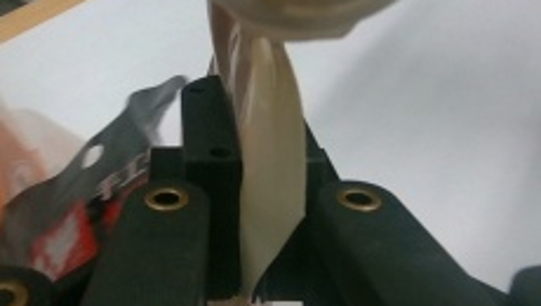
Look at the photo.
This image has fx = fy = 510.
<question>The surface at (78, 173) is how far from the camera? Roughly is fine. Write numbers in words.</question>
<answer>fifteen centimetres</answer>
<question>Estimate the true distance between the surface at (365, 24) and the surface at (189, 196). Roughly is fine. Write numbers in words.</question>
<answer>forty-five centimetres</answer>
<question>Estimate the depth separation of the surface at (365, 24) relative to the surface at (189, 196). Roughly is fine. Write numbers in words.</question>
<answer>forty-two centimetres</answer>
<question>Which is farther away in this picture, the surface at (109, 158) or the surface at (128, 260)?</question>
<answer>the surface at (109, 158)</answer>
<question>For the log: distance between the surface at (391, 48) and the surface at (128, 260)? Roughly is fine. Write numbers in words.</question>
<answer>forty-four centimetres</answer>
